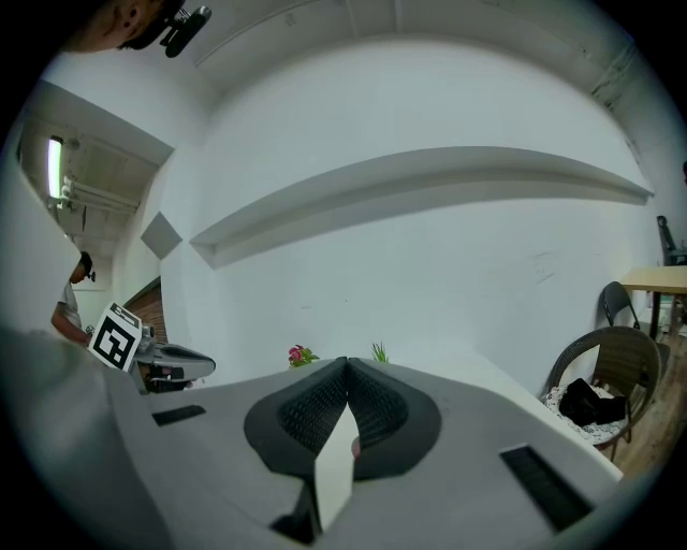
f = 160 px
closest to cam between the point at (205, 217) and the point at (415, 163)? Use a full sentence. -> Measured from the camera, the closer of the point at (205, 217) and the point at (415, 163) is the point at (415, 163).
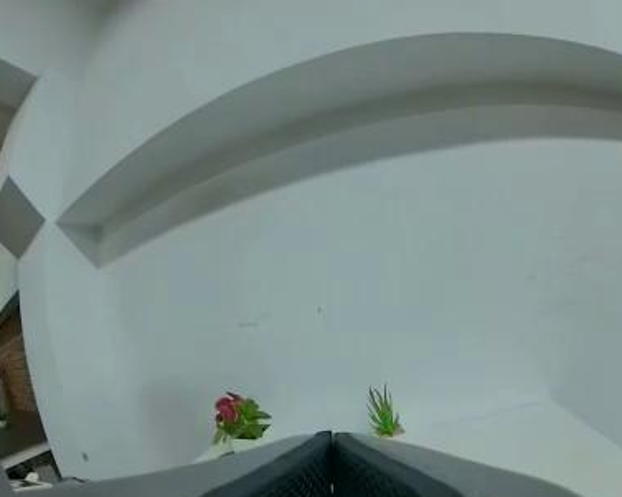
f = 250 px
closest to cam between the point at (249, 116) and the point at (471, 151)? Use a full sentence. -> Measured from the camera, the closer of the point at (249, 116) and the point at (471, 151) is the point at (471, 151).
